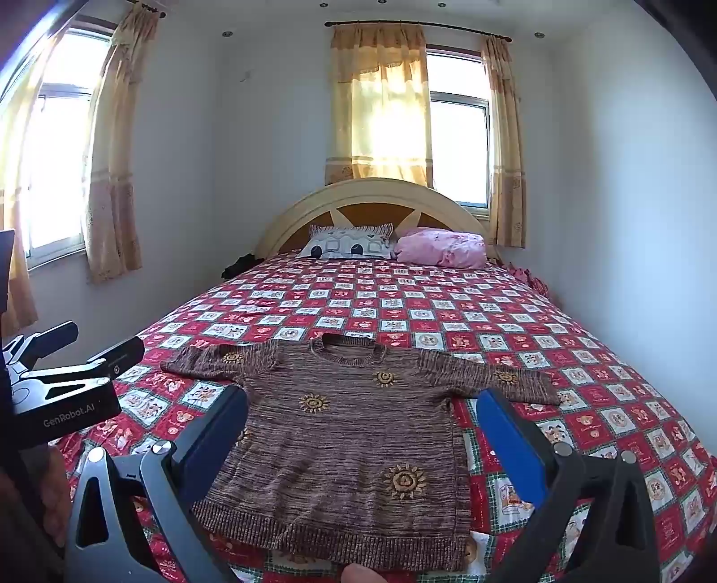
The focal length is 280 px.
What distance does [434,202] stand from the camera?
71.47 inches

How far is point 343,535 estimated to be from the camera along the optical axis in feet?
0.776

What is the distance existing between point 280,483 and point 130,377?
0.490 metres

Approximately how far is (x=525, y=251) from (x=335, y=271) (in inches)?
60.47

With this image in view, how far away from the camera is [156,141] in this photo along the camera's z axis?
1208mm

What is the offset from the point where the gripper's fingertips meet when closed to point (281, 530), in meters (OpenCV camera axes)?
(-0.096, 0.225, 0.107)

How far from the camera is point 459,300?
3.284 ft

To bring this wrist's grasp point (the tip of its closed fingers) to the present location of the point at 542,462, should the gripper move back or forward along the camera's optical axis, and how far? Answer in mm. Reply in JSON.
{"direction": "back", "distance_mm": 68}

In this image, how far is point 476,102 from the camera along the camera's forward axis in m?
1.603

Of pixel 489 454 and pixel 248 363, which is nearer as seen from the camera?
pixel 489 454

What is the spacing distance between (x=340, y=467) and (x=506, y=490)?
0.232m

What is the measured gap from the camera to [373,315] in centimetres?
87.3

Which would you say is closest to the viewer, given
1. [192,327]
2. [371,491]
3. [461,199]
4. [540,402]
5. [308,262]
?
[371,491]

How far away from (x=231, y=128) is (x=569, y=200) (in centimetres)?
286.0

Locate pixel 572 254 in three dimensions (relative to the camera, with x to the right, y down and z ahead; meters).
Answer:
(1.677, -0.429, 1.694)

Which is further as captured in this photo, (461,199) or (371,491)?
(461,199)

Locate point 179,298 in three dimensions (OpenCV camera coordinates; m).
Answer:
(-1.366, -0.077, 1.743)

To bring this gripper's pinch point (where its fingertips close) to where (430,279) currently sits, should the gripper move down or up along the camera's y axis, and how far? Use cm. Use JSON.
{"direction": "up", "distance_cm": 17.8}

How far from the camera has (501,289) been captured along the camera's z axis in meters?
1.157

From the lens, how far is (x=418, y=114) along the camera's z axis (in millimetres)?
1621

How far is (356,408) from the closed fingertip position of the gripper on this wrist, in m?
0.360

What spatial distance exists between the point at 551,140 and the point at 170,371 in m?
2.732

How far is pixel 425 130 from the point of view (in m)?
1.656

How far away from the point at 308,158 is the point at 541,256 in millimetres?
2007

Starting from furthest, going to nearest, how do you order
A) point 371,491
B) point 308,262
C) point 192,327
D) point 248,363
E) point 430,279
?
1. point 308,262
2. point 430,279
3. point 192,327
4. point 248,363
5. point 371,491

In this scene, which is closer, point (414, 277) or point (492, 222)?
point (414, 277)

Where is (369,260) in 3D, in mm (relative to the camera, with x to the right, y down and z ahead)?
(50, -294, 1673)
